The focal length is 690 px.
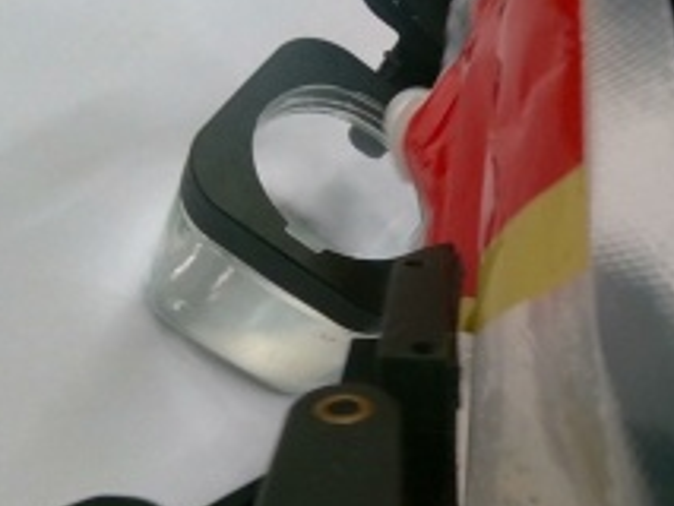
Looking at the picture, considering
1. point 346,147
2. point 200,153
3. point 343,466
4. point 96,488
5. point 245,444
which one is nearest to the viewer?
point 343,466

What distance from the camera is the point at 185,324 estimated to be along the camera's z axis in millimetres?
229

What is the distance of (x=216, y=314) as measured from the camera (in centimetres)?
21.4

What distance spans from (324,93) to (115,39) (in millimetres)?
116

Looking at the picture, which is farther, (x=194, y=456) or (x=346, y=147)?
(x=346, y=147)

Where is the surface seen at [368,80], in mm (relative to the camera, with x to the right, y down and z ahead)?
(10, -52, 212)

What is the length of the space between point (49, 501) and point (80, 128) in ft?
0.420

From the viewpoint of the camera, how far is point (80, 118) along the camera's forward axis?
10.34 inches

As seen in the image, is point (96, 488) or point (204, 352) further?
point (204, 352)

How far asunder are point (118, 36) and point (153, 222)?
8.1 cm

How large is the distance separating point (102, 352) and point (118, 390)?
0.044 feet

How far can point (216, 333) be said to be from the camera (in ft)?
0.735

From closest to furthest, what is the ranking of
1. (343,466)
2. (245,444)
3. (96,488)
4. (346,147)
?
(343,466) < (96,488) < (245,444) < (346,147)

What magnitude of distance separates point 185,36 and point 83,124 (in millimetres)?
62

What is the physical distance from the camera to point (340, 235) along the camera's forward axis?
11.05 inches

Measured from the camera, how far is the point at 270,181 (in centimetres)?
28.0

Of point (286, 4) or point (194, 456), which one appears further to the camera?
point (286, 4)

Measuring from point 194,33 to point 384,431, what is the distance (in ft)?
0.851

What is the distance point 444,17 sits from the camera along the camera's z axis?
0.201m

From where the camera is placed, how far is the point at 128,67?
0.280 m

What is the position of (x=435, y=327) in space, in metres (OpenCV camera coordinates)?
(0.013, 0.010, 0.088)

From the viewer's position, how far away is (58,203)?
245 mm

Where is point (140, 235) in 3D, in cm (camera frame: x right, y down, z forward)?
(-6.6, -0.6, 25.1)
